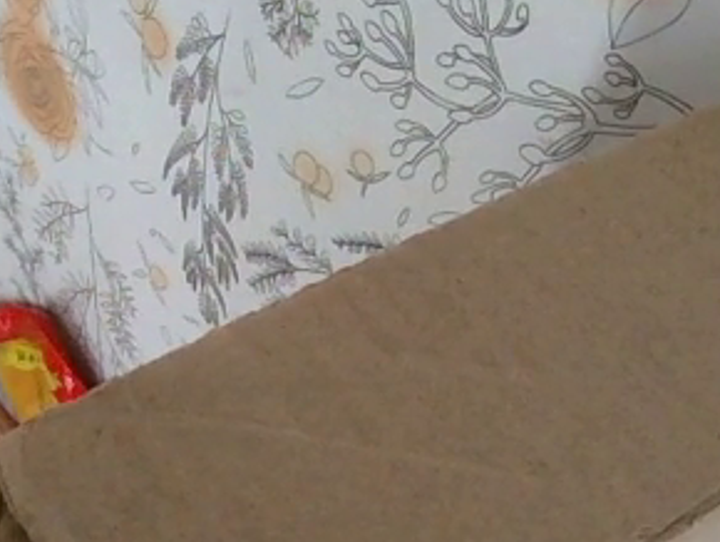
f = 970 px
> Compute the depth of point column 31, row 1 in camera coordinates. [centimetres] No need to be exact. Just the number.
30
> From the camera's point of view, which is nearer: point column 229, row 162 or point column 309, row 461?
point column 309, row 461
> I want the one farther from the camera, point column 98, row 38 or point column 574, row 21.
point column 98, row 38
